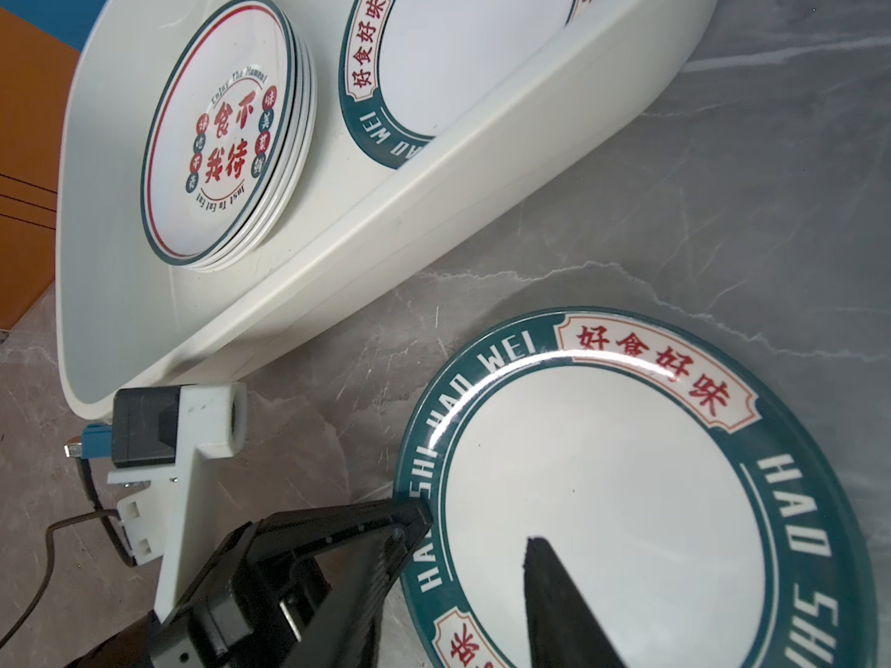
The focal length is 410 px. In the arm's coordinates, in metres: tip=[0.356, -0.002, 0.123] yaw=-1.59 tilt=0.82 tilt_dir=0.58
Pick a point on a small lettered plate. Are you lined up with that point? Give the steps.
Small lettered plate: at (593, 434)
Spot straight below the gripper: (571, 484)
Offset right in the image ≈ 0.011 m
Offset up in the image ≈ 0.021 m
Image right, in the arm's axes = (cos(yaw), sin(yaw)) = (cos(-1.59), sin(-1.59)) = (-0.019, -1.000)
Image up, in the arm's axes = (-sin(yaw), cos(yaw)) = (1.000, -0.019)
Move = offset right × image right + offset up × image up = 0.011 × (-0.019, -1.000) + 0.021 × (1.000, -0.019) = (0.021, -0.011) m
Goal = tip + move = (0.356, -0.002) + (0.021, -0.011) = (0.377, -0.013) m
Length of the move = √(0.021² + (-0.011)²) = 0.024 m
Lined up (within 0.02 m)? 0.024 ≥ 0.02, so no
